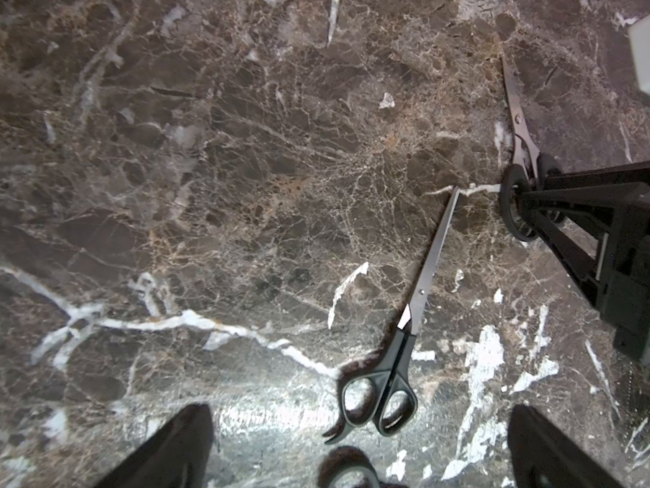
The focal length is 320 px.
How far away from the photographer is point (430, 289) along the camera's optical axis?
0.205 metres

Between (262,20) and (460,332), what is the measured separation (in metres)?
0.210

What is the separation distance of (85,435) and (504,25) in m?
0.322

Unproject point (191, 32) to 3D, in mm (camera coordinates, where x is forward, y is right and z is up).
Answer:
(162, -63, 95)

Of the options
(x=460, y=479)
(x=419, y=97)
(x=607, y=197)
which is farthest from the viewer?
(x=460, y=479)

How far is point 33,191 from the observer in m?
0.154

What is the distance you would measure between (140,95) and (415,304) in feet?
0.580

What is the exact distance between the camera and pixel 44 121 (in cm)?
15.2

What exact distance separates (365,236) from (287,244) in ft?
0.150

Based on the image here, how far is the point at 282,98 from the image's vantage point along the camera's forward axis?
0.174 m

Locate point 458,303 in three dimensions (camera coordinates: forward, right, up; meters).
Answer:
(0.211, 0.090, -0.038)

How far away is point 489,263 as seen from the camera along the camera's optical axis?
0.214 meters

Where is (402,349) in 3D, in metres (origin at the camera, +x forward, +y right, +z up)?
(0.196, 0.048, -0.060)

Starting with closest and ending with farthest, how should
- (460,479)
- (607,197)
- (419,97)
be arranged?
(607,197), (419,97), (460,479)

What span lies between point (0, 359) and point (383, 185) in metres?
0.195

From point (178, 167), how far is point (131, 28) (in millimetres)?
60

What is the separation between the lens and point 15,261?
0.154m

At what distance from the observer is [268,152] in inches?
6.87

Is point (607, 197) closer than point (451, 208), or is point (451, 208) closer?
point (607, 197)

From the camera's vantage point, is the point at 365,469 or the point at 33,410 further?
the point at 365,469

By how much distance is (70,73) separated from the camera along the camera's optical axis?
15.3cm

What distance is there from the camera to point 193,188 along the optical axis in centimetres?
16.8
